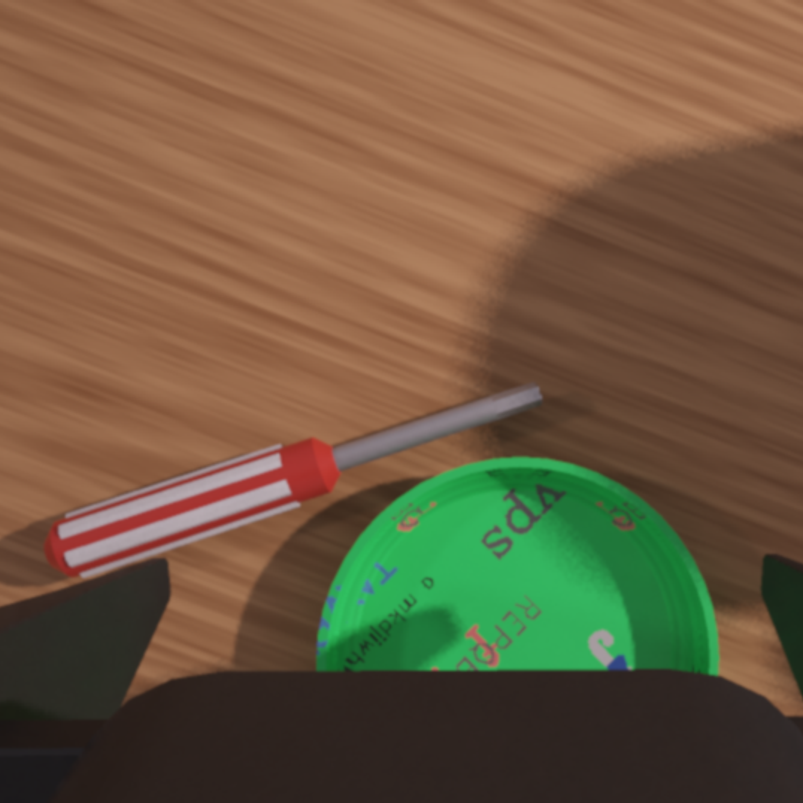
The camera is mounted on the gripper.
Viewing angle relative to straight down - 3°
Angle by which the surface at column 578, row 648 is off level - 0°
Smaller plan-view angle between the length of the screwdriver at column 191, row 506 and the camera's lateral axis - 18°
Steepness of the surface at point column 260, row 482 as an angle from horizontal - 8°
